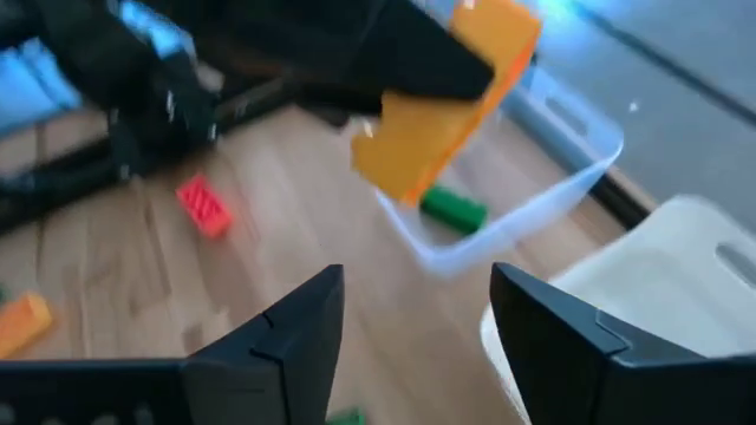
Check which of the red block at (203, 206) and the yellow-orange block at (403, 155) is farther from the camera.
It would be the red block.
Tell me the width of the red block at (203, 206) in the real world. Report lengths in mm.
I'd put it at 33 millimeters.
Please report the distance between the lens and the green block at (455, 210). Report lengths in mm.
About 350 millimeters from the camera.
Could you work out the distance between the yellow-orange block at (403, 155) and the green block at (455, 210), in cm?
About 24.7 centimeters, straight-line.
